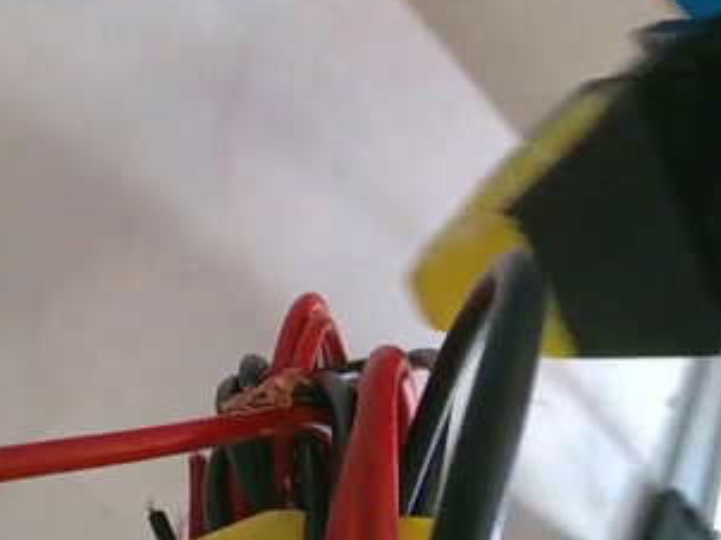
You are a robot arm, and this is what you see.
[INFO] the point at (134, 397) depth (from camera): 33.9cm
[INFO] the point at (58, 87) camera depth: 39.0cm
[INFO] nearest pick (the point at (609, 194), the point at (48, 189)): the point at (609, 194)
[INFO] the point at (180, 261) distance to camera: 38.6cm
[INFO] lens-to-point at (113, 383) distance: 33.6cm
[INFO] depth to the point at (555, 218): 19.4cm
